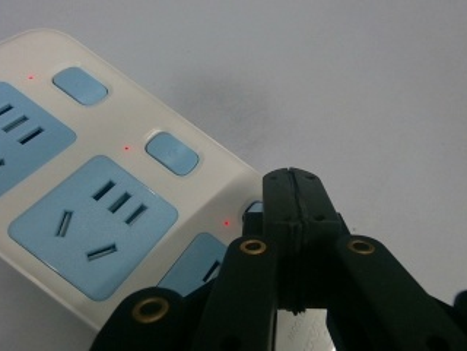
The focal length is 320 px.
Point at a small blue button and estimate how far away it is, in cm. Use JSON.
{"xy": [72, 79], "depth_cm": 11.5}
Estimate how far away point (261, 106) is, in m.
0.18
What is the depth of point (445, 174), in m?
0.20
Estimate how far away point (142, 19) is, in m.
0.18
